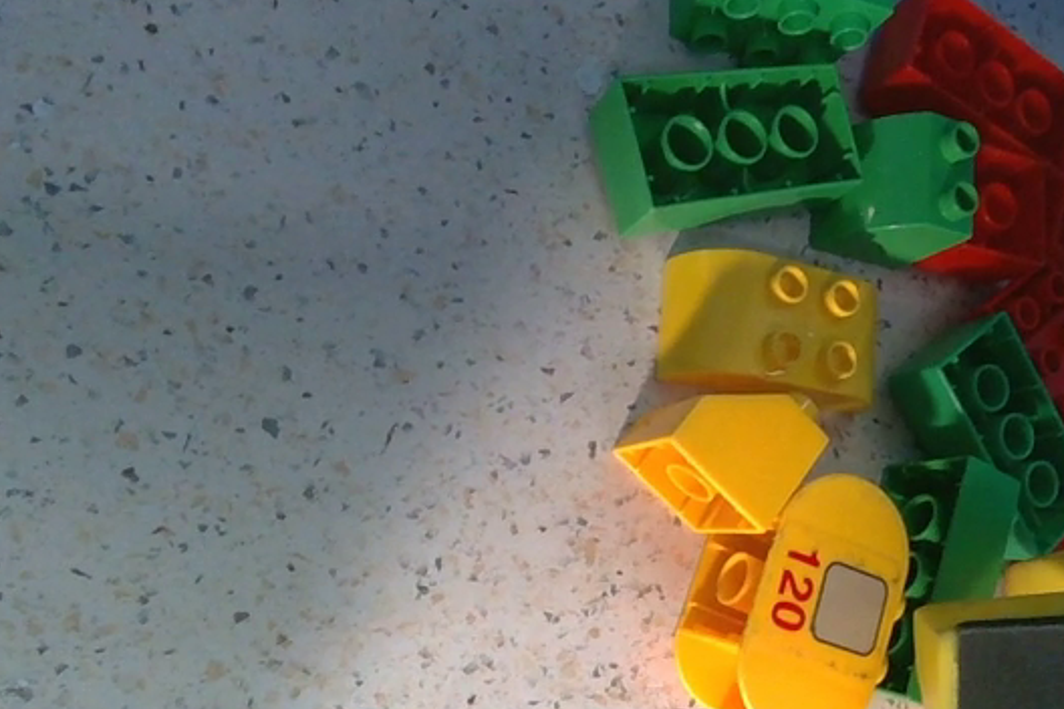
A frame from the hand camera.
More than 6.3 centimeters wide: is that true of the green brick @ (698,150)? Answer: no
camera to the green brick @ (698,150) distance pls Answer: 7.3 inches
